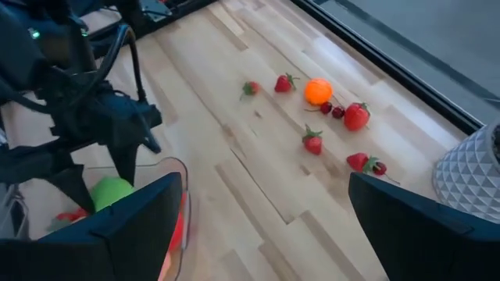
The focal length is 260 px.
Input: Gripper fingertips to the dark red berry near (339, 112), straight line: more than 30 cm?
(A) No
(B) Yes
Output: B
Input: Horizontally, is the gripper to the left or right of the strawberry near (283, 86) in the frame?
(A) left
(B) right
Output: A
